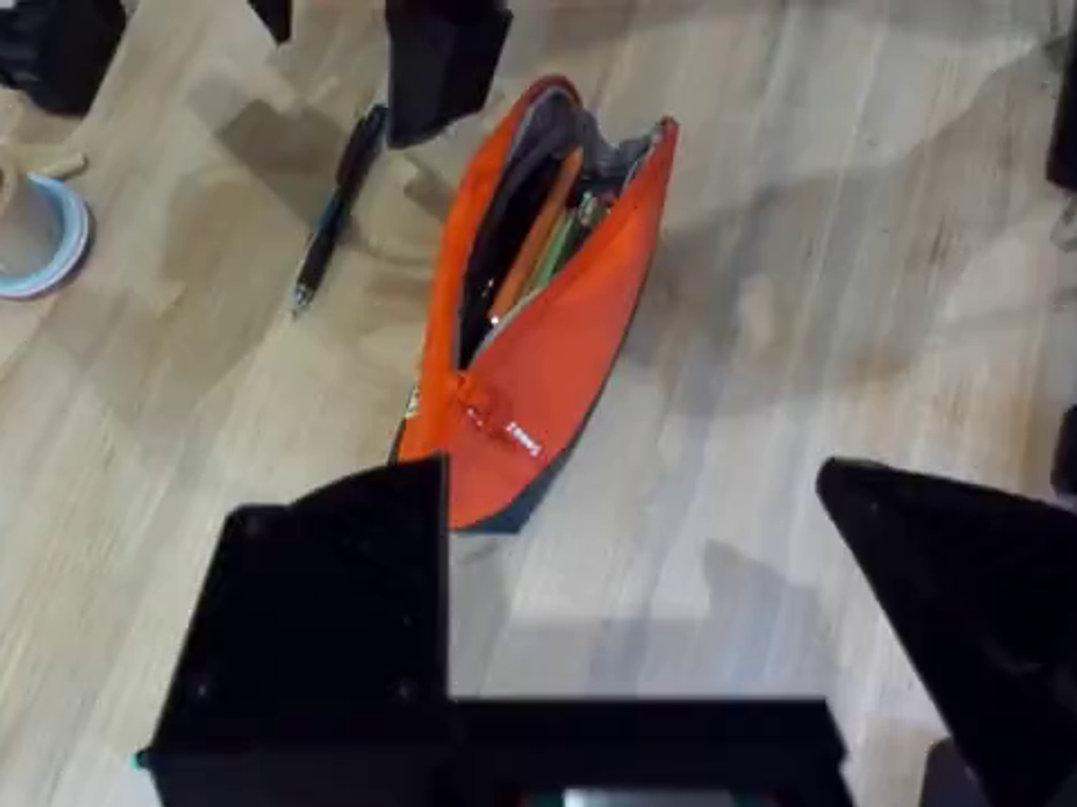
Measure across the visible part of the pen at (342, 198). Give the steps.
True size ≈ 14.4 cm
Opposite edges: (295, 316), (380, 103)
Size in the image = √((380 − 295)² + (316 − 103)²) = 229 px
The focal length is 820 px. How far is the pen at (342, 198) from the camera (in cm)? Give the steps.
Depth = focal length × true size ÷ size in the image = 820 × 14.4 ÷ 229 = 51.6 cm
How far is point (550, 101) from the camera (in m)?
0.40
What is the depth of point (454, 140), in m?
0.50
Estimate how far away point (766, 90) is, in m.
0.48
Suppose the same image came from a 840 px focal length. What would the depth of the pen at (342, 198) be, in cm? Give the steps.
Depth = focal length × true size ÷ size in the image = 840 × 14.4 ÷ 229 = 52.8 cm
